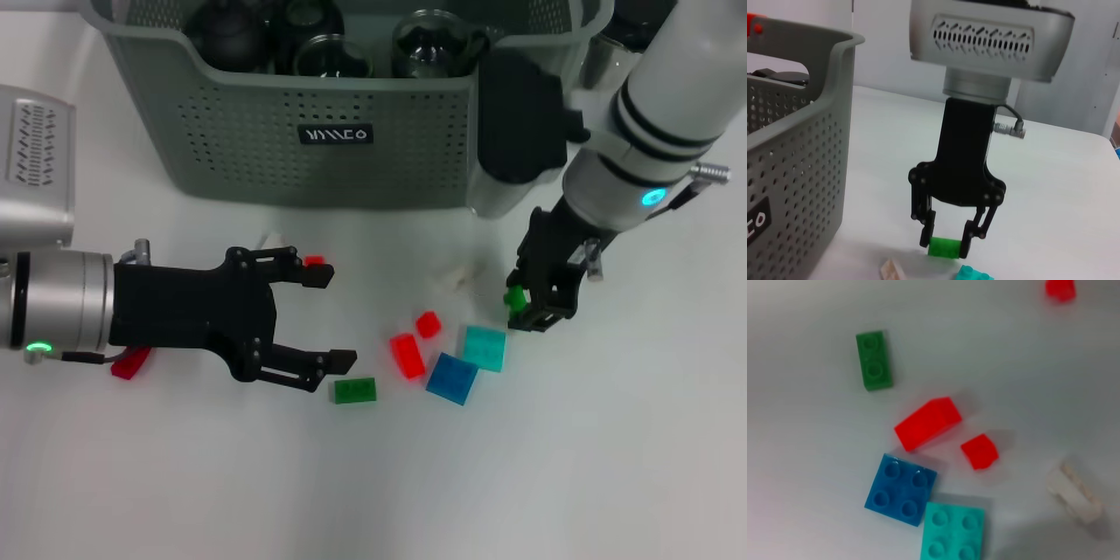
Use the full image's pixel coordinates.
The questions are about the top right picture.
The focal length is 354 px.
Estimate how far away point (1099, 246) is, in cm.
39.8
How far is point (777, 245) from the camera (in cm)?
23.7
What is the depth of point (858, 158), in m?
0.517
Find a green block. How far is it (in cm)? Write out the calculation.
Pixel: (943, 247)
Endpoints: (929, 246), (960, 250)
Apparent size = √((960 − 929)² + (250 − 246)²) = 31 px
Physical size ≈ 2.9 cm
Depth = focal length × physical size / apparent size = 354 × 2.9 / 31 = 33.1 cm
